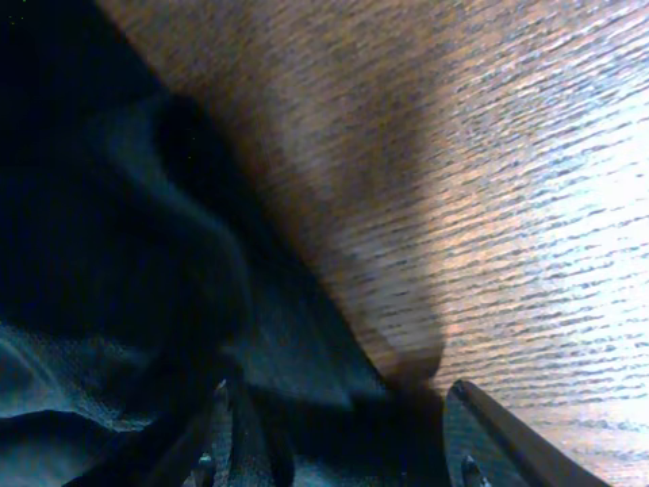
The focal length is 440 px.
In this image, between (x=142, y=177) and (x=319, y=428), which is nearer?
(x=142, y=177)

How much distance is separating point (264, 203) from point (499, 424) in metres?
0.060

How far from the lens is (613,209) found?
0.247 ft

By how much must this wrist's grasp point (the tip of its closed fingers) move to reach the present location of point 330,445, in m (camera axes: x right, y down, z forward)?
(-0.001, 0.022, 0.027)

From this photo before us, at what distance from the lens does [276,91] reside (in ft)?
0.265

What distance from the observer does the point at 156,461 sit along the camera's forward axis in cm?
6.2

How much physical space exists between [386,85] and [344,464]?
10.1 cm

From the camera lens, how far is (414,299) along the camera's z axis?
0.314 ft

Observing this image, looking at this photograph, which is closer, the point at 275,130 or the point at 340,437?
the point at 275,130

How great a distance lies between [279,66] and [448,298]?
5.7 cm

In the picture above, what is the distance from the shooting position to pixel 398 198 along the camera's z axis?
0.085 m

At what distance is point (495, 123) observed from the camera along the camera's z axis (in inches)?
2.89

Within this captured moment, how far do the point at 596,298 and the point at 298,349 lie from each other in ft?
0.218

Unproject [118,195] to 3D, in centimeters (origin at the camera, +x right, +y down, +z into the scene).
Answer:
(-4.5, -1.1, 9.7)

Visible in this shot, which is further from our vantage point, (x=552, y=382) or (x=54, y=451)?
(x=54, y=451)

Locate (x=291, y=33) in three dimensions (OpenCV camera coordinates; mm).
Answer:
(-6, -36, 75)

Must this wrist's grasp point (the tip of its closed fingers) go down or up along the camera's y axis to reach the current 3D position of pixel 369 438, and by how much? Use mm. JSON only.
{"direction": "down", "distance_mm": 19}

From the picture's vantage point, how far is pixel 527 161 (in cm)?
7.5

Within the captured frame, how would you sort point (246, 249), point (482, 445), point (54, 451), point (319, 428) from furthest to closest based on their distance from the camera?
point (54, 451)
point (319, 428)
point (246, 249)
point (482, 445)

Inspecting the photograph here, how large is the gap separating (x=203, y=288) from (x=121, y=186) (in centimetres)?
2.9

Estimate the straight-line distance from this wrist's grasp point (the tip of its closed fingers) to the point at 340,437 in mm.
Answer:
32

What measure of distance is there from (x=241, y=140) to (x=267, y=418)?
75mm

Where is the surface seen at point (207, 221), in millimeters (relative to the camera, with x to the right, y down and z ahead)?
(-25, -5, 95)

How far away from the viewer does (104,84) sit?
0.088 metres

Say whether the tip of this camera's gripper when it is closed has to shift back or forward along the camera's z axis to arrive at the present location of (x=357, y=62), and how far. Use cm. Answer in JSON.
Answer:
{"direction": "back", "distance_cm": 2.0}

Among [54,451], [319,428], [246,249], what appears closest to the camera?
[246,249]

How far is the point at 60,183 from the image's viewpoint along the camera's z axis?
0.317ft
